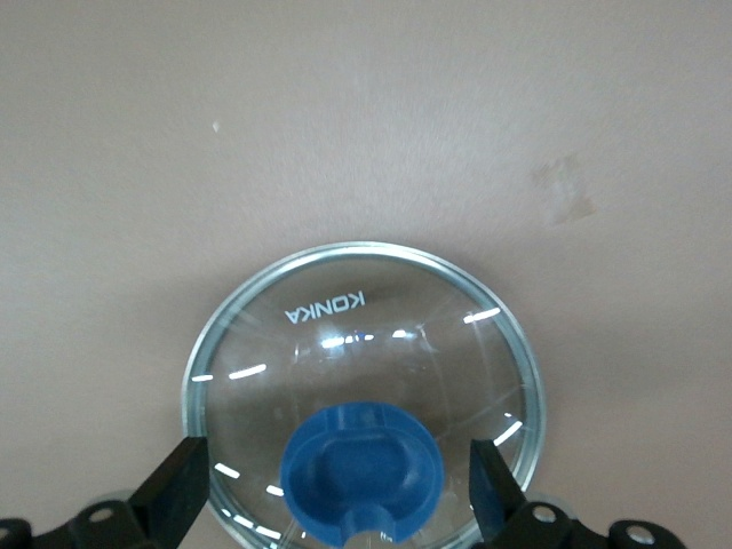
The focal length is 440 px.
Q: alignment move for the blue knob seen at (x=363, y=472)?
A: Right 0.3 inches, down 0.3 inches.
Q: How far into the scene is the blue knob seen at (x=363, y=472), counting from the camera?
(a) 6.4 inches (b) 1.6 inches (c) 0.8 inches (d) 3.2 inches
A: a
